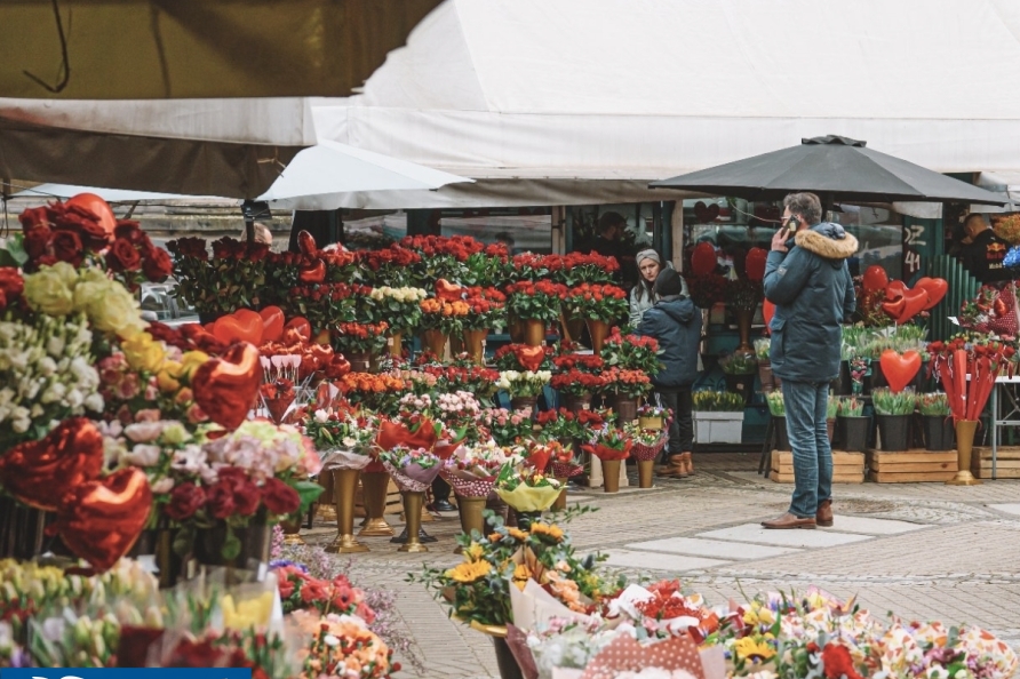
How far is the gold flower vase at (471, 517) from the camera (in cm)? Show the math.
Opposite edges: (471, 496), (471, 533)
Physical size: about 20.9 cm
Size in the image = 533 - 496 = 37 px
Focal length: about 1660 px
Depth = focal length * physical size / size in the image = 1660 * 20.9 / 37 = 937.7 cm
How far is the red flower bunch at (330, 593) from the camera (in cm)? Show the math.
Opposite edges: (279, 593), (372, 608)
Physical size: about 27.9 cm
Size in the image = sqrt((372 - 279)^2 + (608 - 593)^2) = 94 px
Depth = focal length * physical size / size in the image = 1660 * 27.9 / 94 = 492.7 cm
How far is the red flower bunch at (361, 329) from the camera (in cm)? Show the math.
Opposite edges: (334, 330), (388, 329)
Physical size: about 32.5 cm
Size in the image = sqrt((388 - 334)^2 + (330 - 329)^2) = 54 px
Depth = focal length * physical size / size in the image = 1660 * 32.5 / 54 = 999.1 cm
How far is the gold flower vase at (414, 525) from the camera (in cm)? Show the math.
Opposite edges: (416, 491), (412, 552)
Physical size: about 35.7 cm
Size in the image = sqrt((416 - 412)^2 + (552 - 491)^2) = 61 px
Depth = focal length * physical size / size in the image = 1660 * 35.7 / 61 = 971.5 cm
